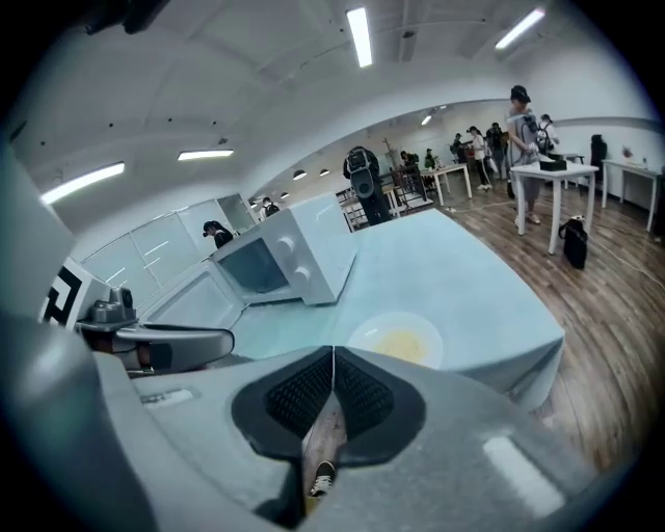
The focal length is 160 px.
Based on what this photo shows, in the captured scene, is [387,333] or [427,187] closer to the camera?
[387,333]

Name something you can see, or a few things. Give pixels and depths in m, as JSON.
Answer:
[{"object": "plate", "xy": [400, 340], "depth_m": 0.225}]

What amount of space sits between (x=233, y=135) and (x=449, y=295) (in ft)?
15.60

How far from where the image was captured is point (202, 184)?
8.867 feet

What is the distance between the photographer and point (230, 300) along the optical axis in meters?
0.51

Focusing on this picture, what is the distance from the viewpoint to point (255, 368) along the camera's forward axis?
0.06 m

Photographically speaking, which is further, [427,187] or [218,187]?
[427,187]

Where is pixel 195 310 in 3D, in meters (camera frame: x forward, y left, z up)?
(0.384, 0.435, -0.135)

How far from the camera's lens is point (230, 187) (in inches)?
134.38

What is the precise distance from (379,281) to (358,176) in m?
2.06

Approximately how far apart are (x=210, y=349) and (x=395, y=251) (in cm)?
51.3

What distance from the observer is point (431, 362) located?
176mm

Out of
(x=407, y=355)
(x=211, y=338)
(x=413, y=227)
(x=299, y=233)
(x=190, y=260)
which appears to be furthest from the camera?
(x=190, y=260)

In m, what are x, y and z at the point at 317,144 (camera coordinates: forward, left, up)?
(3.045, 0.414, 2.793)

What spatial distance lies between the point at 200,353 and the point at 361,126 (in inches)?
161.53

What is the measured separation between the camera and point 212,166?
9.475ft

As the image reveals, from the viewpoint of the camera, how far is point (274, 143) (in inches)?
121.56

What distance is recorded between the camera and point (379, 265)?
46.6 centimetres
